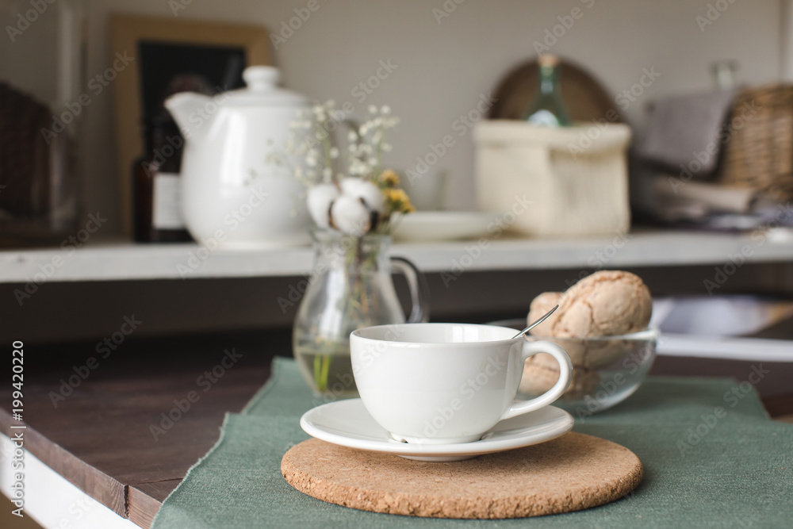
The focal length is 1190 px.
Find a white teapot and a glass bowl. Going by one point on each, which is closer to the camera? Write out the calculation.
White teapot: pixel (241, 164), depth ≈ 110.7 cm
Glass bowl: pixel (590, 369), depth ≈ 79.2 cm
Depths: 79.2 < 110.7
Answer: glass bowl
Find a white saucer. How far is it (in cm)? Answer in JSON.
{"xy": [378, 439], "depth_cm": 65.9}
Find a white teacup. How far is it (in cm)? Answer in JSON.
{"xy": [446, 377], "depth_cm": 63.3}
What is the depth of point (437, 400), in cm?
63.6
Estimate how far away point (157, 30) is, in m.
1.388
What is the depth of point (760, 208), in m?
1.505
